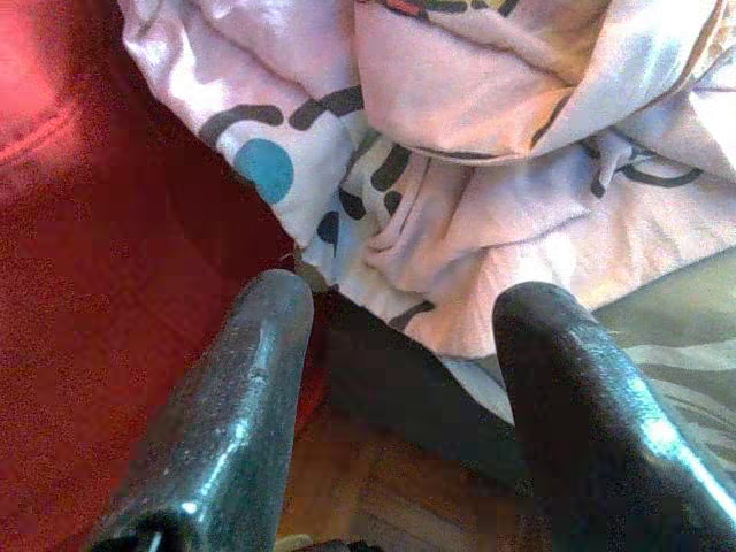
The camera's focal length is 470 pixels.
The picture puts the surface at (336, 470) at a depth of 51.9 centimetres.
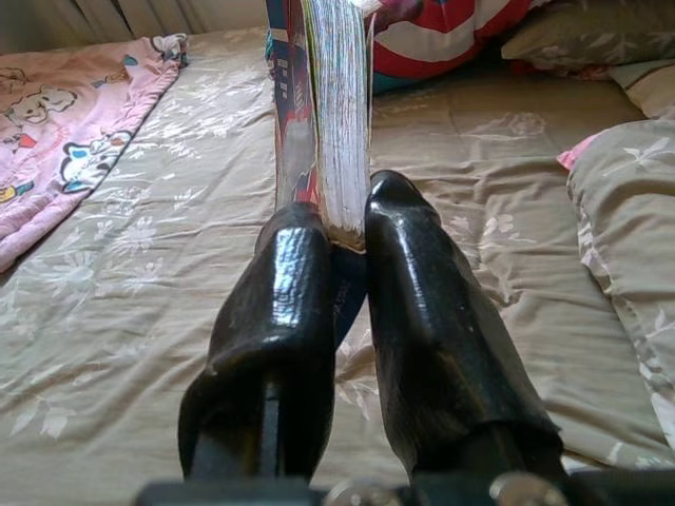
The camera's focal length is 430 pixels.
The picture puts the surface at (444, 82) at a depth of 86.8 centimetres.
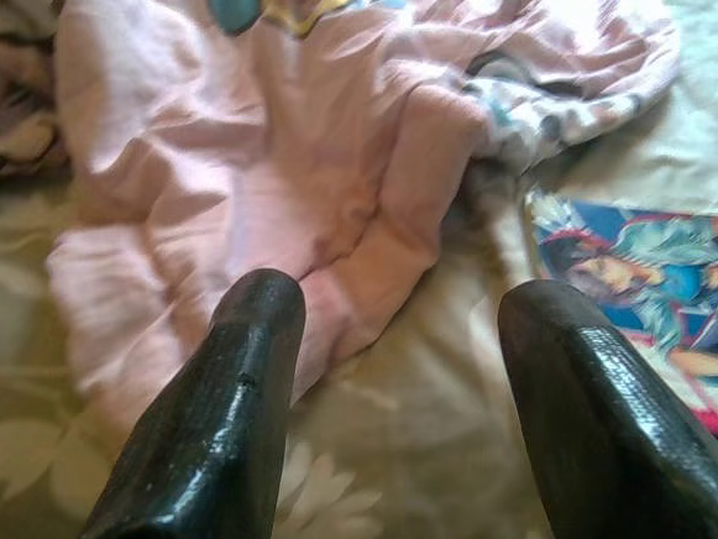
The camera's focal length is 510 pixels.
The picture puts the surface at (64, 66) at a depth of 25.6 centimetres.
